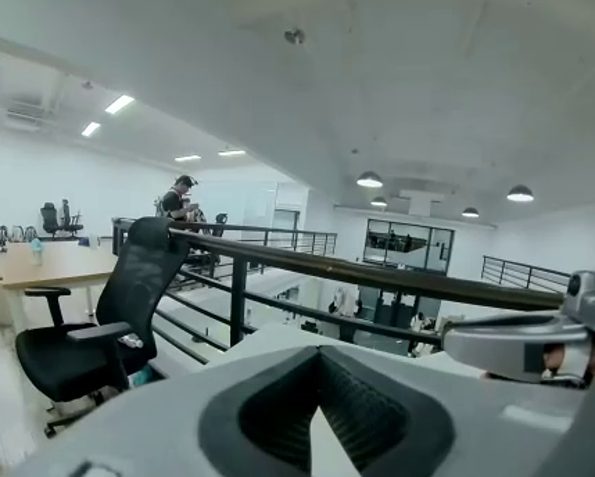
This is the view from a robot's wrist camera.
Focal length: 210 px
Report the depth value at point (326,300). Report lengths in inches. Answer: 302.9 inches
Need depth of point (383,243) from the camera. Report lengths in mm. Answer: 7070 millimetres
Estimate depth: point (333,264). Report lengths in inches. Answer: 29.7 inches
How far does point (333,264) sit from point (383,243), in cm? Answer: 695.9 centimetres
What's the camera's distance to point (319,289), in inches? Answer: 304.0 inches
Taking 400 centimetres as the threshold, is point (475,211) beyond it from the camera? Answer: yes
